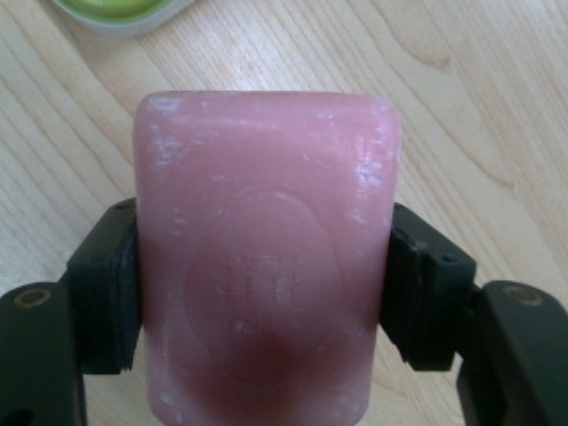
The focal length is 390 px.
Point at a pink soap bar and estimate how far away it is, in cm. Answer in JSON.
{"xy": [267, 165], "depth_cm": 6.8}
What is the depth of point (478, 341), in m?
0.069
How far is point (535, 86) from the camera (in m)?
0.160
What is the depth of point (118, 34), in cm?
12.8
